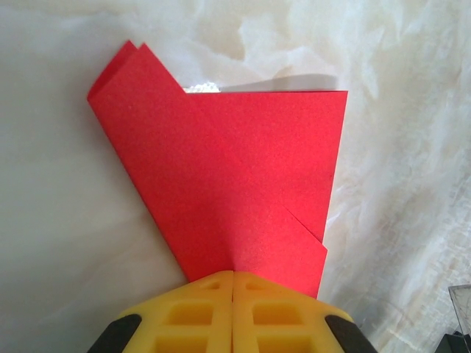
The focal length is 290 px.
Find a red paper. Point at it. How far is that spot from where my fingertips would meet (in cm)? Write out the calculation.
Where the fingertips would meet: pixel (233, 284), depth ≈ 9.4 cm
Red paper: pixel (218, 220), depth ≈ 8.1 cm
Forward = object depth - fingertip depth = 8.1 - 9.4 = -1.3 cm
Right of the fingertips ≈ -0.4 cm
Down from the fingertips ≈ -2.3 cm
Distance = √(forward² + right² + down²) = √((-1.3)² + (-0.4)² + (-2.3)²) = 2.7 cm
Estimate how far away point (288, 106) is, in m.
0.084
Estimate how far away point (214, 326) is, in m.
0.060
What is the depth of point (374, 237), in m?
0.153
